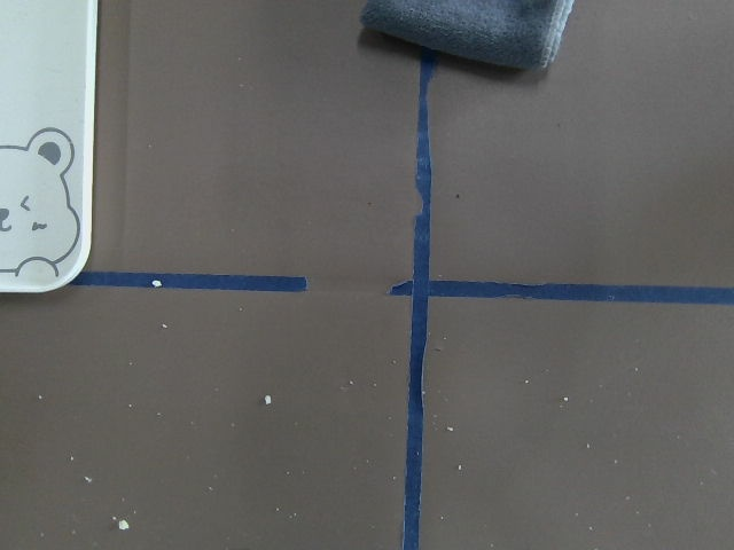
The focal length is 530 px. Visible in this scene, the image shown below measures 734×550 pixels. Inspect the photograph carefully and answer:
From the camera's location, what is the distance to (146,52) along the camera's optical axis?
0.358 metres

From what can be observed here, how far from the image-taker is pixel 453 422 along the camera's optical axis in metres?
0.325

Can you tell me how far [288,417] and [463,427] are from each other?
0.362 feet

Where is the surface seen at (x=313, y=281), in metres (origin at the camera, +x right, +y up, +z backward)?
(-0.035, -0.005, -0.339)

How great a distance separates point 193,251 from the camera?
0.349 m

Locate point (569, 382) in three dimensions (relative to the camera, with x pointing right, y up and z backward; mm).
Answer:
(120, -65, -318)

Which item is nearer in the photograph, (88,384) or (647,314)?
(647,314)

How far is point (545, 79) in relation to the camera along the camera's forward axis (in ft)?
1.066

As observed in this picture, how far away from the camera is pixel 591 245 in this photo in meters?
0.318

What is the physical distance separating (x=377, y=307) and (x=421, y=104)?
0.131m

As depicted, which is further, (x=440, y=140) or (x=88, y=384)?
(x=88, y=384)

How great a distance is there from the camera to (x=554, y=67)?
324 mm

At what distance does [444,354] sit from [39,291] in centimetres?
27.0

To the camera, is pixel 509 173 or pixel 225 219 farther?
pixel 225 219

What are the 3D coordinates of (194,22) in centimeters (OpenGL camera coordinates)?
(-11.7, 16.8, -35.5)

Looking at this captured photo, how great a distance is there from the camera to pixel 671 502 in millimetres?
308

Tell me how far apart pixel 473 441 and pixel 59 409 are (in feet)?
0.903

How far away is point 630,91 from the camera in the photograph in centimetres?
31.9

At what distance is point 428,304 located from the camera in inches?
12.96

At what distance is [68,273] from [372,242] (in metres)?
0.205

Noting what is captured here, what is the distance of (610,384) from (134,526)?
1.036ft
